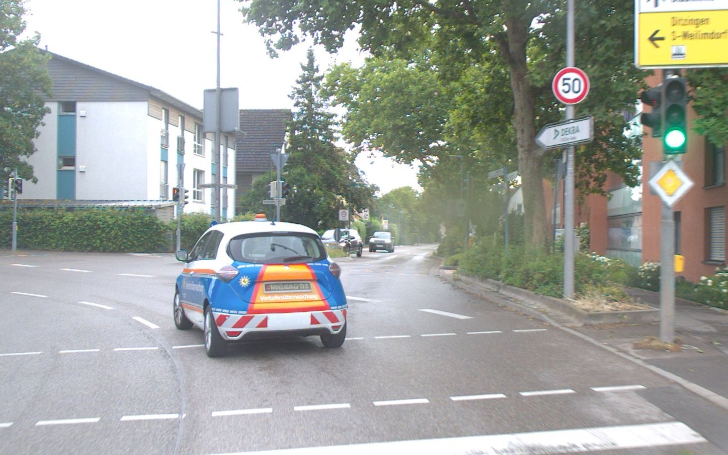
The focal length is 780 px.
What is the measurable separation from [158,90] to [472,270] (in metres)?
29.2

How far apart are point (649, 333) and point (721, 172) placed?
1449 centimetres

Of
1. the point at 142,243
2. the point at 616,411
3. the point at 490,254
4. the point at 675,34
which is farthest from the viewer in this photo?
the point at 142,243

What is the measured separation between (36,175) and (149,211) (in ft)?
30.1

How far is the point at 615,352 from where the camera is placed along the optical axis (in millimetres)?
8951

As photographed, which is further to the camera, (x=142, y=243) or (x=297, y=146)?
(x=297, y=146)

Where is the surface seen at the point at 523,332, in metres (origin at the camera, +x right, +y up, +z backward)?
(2.22, -1.39, -10.76)

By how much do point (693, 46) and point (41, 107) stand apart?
38539 millimetres

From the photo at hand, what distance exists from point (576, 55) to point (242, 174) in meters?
54.3

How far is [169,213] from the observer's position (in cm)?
4018

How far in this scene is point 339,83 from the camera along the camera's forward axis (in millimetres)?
48622

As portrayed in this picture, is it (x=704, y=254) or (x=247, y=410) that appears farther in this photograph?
(x=704, y=254)

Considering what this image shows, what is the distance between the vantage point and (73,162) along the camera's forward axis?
43999mm

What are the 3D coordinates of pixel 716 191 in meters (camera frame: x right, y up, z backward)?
(9.94, 0.97, -21.55)

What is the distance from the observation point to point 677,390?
22.8 ft

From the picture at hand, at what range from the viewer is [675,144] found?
26336mm

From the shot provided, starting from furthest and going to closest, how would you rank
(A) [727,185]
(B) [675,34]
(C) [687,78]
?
(A) [727,185] > (C) [687,78] > (B) [675,34]

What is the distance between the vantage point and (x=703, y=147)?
2275 centimetres

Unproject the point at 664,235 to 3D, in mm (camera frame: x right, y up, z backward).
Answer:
(10483, -266, -26774)

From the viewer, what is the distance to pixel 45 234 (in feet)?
121

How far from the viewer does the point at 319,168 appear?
67056mm

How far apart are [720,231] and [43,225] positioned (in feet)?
95.2

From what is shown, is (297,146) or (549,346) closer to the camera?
(549,346)
